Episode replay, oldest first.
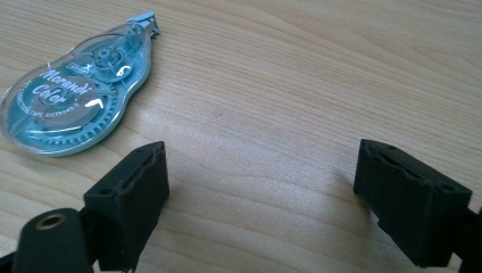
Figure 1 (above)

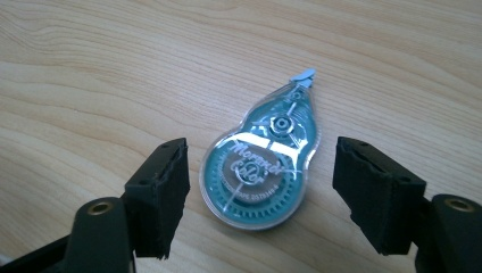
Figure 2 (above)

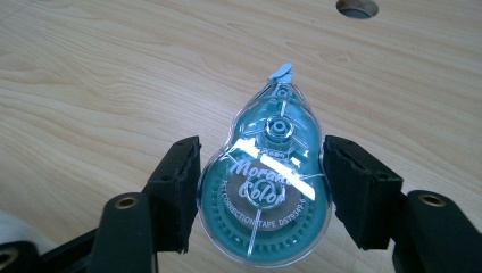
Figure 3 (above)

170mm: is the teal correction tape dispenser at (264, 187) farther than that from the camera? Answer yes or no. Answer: no
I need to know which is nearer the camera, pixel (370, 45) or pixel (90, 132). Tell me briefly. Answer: That would be pixel (90, 132).
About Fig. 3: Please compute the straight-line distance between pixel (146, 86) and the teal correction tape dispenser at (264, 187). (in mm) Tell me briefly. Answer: It comes to 202mm.
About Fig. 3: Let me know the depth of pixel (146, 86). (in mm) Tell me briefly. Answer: About 246mm from the camera.
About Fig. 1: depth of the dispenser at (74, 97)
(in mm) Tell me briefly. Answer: That's 109mm.
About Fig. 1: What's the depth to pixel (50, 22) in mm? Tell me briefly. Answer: Estimated at 157mm.
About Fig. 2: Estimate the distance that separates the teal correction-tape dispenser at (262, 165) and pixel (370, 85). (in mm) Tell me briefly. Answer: My estimate is 85mm.
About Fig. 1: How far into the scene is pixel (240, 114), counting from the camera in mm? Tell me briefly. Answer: I'd say 123mm.
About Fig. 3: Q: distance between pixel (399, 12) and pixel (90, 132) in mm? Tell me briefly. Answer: The distance is about 358mm.
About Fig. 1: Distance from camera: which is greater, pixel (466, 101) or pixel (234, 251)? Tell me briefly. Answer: Farther: pixel (466, 101)
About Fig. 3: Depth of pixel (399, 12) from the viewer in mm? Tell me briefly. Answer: Approximately 288mm.
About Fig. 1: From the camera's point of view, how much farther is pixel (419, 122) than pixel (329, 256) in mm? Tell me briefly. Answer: Just about 28mm.
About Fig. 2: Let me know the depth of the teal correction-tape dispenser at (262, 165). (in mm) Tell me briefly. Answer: Depth: 117mm.
